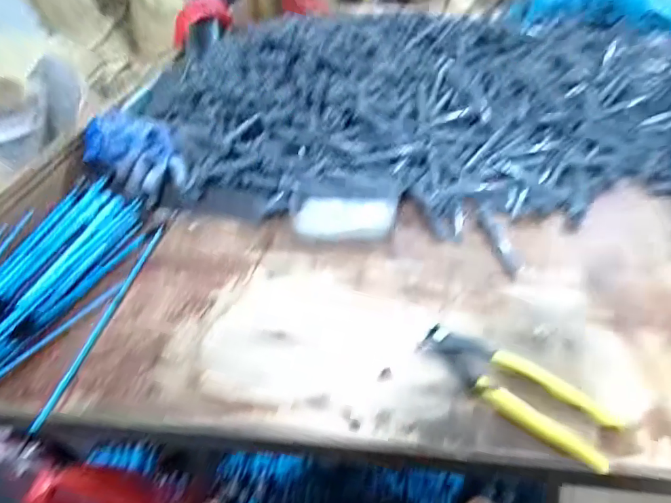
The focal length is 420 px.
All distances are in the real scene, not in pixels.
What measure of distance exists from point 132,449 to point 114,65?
6.360ft

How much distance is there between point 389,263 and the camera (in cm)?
45.9

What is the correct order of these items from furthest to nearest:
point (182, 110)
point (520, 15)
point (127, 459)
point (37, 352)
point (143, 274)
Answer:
point (127, 459)
point (520, 15)
point (182, 110)
point (143, 274)
point (37, 352)

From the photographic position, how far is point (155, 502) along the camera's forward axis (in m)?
0.632

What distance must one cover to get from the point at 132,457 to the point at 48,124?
2.264 feet

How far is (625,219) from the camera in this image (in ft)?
1.620

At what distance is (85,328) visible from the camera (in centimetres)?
42.1

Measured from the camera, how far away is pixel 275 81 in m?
0.597

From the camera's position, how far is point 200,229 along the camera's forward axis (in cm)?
51.7

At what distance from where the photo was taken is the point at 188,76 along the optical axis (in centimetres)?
62.8

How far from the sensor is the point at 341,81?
60.6 cm

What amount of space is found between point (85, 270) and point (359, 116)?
374 millimetres

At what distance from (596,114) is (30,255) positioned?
0.730m

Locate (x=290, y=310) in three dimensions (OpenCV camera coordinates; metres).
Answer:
(-0.044, 0.059, 0.423)

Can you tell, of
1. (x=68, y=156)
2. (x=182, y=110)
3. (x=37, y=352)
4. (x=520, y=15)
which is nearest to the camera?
(x=37, y=352)

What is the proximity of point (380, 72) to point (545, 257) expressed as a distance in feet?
1.222

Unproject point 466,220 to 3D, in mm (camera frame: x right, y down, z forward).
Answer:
(157, -37, 493)

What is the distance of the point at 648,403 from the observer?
0.322 m

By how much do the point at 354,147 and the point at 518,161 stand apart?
223 mm

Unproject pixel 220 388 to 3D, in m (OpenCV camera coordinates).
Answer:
(-0.095, 0.115, 0.364)

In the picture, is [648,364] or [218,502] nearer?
[648,364]

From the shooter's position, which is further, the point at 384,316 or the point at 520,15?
the point at 520,15

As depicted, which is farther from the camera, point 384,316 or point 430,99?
point 430,99
